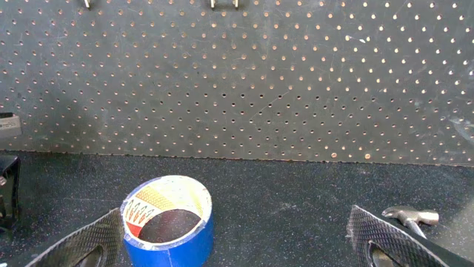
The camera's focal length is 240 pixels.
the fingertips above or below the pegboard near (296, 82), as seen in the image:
below
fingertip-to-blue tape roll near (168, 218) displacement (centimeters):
left: 8.1, down: 14.5, forward: 12.9
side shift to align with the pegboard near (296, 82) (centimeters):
right: 7.6
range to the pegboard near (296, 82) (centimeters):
32.2
